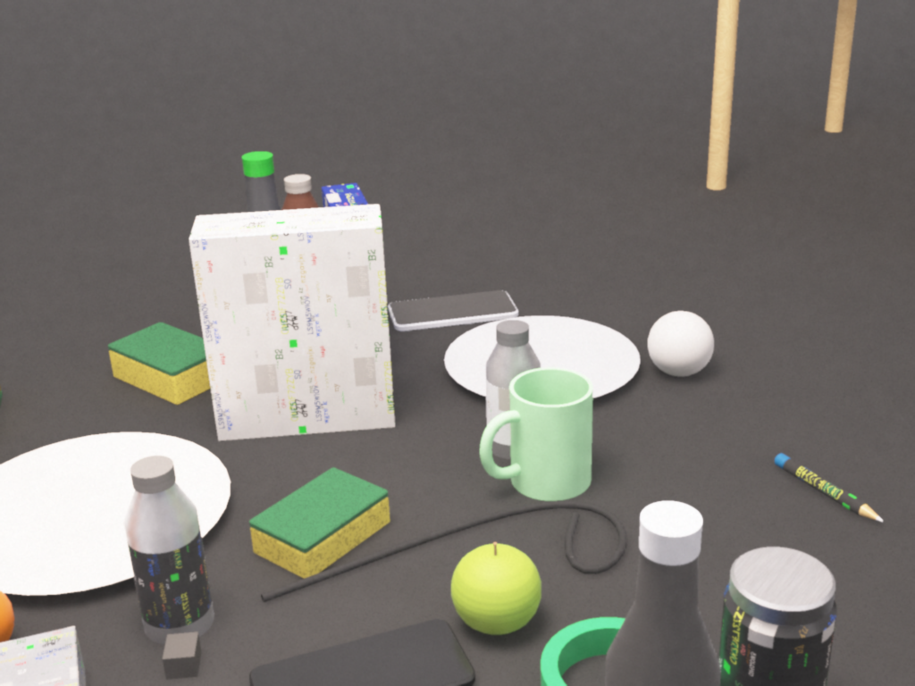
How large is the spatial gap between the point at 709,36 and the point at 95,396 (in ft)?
6.411

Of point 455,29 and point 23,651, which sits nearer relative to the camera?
point 23,651

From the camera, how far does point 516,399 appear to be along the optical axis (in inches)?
38.07

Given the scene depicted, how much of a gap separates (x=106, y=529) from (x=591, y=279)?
27.15 inches

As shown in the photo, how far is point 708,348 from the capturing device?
3.789 feet

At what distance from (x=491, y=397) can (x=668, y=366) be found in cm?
22.3

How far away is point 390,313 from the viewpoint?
1335mm

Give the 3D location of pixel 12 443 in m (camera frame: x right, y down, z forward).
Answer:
(-0.429, 0.097, 1.109)

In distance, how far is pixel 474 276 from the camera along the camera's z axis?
1443 mm

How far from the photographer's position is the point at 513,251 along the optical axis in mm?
1515

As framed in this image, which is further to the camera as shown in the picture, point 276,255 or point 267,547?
point 276,255

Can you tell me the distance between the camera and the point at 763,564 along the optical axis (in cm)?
70.9

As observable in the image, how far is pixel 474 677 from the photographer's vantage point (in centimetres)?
78.9

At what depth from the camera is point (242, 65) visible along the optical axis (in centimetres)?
258.3

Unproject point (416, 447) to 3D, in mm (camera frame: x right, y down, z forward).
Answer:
(-38, 98, 1078)

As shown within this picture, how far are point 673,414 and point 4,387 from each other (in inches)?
27.40

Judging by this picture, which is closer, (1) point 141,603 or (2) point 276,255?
(1) point 141,603
